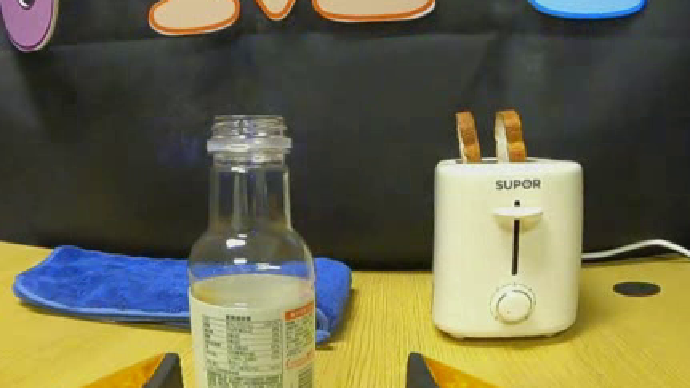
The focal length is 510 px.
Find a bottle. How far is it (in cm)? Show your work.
Location: (247, 263)
Endpoints: (189, 290), (312, 289)
Apparent size = √((312 - 189)² + (290 - 289)²) = 123 px
True size ≈ 4.8 cm
Depth = focal length × true size / apparent size = 510 × 4.8 / 123 = 19.9 cm
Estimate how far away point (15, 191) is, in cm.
64.9
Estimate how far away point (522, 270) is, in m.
0.317
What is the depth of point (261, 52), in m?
0.547
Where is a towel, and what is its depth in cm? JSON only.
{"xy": [90, 284], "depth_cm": 41.9}
